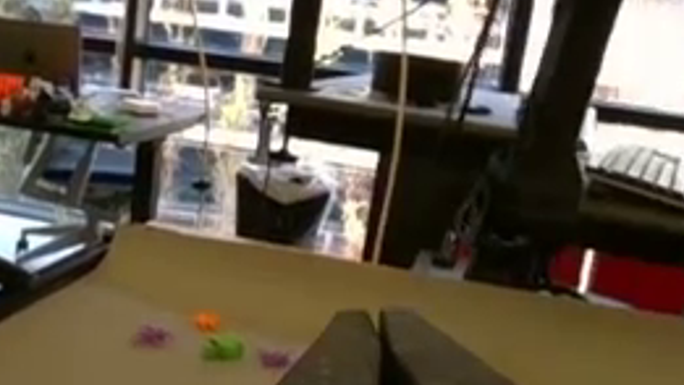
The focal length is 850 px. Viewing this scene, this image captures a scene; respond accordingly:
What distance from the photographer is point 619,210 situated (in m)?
1.107

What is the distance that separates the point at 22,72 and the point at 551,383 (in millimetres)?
1737

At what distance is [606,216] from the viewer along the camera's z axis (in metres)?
1.082

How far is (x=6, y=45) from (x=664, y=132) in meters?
2.133

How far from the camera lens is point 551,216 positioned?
2.390ft

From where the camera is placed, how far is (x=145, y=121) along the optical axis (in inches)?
79.52

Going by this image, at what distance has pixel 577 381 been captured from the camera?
692 millimetres

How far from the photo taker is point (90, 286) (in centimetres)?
72.6

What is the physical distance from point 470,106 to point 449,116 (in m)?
0.036

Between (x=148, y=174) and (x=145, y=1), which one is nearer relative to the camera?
(x=148, y=174)

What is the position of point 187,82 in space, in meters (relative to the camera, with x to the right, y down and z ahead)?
(-0.593, -0.417, 3.191)

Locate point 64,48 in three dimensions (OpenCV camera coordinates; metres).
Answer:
(-0.675, -0.349, 2.007)

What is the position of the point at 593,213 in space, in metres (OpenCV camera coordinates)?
(0.311, 0.027, 1.094)

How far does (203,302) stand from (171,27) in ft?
8.483

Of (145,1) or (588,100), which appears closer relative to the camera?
(588,100)

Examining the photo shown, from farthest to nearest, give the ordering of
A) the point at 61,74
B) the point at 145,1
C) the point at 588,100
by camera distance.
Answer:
the point at 145,1
the point at 61,74
the point at 588,100

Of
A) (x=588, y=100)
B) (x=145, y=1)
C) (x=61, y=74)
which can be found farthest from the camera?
(x=145, y=1)

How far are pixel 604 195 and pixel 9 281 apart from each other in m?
0.795

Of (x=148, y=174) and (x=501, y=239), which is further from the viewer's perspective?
(x=148, y=174)

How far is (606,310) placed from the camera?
86.2 cm

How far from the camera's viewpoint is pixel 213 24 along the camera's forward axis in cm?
315.0

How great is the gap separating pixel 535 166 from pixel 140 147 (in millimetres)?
1561

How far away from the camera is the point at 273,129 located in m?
1.289
